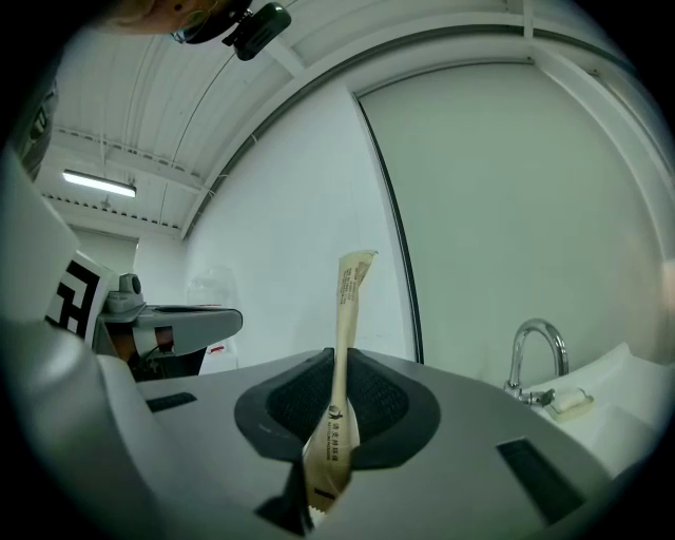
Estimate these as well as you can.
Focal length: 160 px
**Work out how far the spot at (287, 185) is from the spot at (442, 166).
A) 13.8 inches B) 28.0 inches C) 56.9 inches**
B

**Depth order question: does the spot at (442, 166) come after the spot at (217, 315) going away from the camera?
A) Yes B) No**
A

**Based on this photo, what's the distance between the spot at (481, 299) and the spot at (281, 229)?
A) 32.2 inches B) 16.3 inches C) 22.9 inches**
A

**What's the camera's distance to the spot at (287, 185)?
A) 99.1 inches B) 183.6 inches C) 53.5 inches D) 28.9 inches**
D

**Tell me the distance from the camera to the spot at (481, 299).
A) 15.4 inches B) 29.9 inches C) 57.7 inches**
A

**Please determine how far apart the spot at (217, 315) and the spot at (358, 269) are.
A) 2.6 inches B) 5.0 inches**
B

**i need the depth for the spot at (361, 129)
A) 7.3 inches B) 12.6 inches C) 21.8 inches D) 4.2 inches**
C

